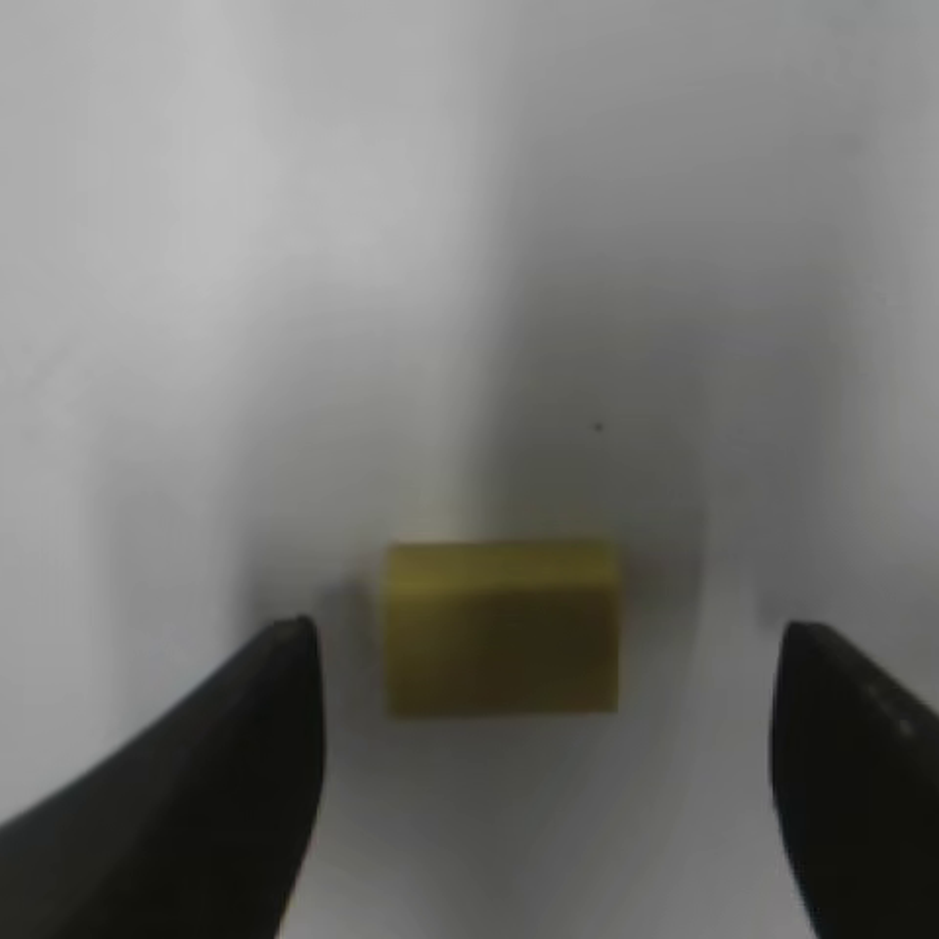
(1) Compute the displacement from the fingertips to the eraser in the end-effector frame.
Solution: Move the gripper 0.6 centimetres left, 0.8 centimetres up and 0.9 centimetres forward.
